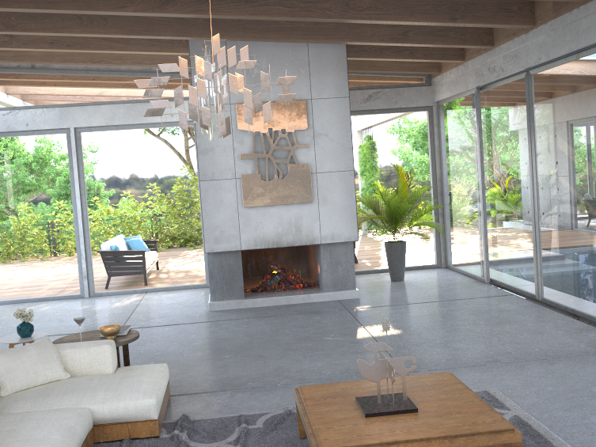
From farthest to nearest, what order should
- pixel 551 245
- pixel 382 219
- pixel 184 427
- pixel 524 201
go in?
pixel 382 219 → pixel 524 201 → pixel 551 245 → pixel 184 427

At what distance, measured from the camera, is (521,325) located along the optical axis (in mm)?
7240

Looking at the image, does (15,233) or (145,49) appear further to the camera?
(15,233)

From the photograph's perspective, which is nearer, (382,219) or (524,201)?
(524,201)

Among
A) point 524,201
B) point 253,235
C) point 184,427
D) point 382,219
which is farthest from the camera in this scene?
point 382,219

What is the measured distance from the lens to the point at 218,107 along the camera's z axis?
3.62 meters

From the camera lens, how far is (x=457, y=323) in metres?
7.54

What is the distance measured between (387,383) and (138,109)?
8.05 metres

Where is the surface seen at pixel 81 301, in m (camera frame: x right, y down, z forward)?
(-3.34, 1.19, 10.80)

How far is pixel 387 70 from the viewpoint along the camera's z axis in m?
10.9

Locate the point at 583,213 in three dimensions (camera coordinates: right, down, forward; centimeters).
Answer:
(294, -11, 722)

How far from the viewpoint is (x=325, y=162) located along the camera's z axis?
365 inches

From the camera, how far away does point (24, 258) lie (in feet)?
36.2

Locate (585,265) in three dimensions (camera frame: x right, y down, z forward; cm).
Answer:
(297, 43, 727)

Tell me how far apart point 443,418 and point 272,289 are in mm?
6071

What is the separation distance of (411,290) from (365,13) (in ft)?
13.1

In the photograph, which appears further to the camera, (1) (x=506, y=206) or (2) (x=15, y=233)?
(2) (x=15, y=233)

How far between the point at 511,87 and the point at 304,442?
19.3ft

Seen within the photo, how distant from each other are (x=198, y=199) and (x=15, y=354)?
633 centimetres

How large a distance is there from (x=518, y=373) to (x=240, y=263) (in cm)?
457

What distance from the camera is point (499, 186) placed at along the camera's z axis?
940 cm

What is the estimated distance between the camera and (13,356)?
505 cm

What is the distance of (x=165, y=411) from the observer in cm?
523
